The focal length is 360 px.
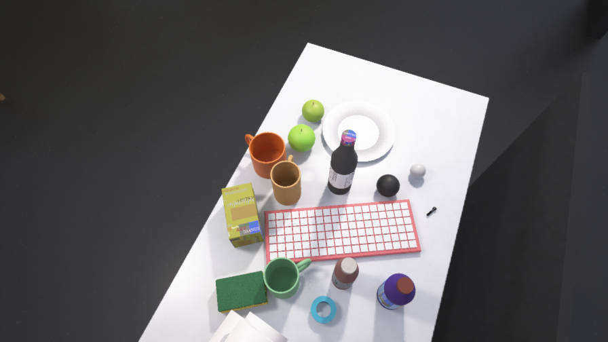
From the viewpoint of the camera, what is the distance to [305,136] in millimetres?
916

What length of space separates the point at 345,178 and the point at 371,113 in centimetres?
27.6

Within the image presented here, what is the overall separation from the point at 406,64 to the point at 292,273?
4.773 ft

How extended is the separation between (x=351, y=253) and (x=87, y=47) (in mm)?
1920

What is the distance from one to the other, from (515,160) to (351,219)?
59.6cm

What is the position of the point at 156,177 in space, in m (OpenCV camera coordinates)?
(-0.657, 0.029, 1.612)

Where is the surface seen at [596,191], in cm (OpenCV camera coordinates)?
(127.0, 8.7, 157.4)

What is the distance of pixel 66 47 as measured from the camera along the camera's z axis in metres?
1.970

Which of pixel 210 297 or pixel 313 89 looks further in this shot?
pixel 313 89

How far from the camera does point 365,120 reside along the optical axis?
1.010 m

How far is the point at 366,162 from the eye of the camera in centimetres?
95.4

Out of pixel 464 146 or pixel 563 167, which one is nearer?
pixel 563 167

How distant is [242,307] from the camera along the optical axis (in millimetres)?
760

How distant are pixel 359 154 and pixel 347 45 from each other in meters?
1.204

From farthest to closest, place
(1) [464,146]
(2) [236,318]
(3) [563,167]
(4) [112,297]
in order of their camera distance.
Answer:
(4) [112,297] → (1) [464,146] → (3) [563,167] → (2) [236,318]

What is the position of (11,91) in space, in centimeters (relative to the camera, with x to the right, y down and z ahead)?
(-148.0, -40.4, 183.4)

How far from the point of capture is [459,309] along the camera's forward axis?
1.096 metres

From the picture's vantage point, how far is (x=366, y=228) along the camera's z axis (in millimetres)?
859

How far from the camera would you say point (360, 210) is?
2.873 feet

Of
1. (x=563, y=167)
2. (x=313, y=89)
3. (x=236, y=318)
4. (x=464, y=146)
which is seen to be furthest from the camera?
(x=313, y=89)

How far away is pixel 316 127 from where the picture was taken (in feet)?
3.294

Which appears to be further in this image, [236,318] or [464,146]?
[464,146]

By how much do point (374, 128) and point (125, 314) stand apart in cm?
113.8
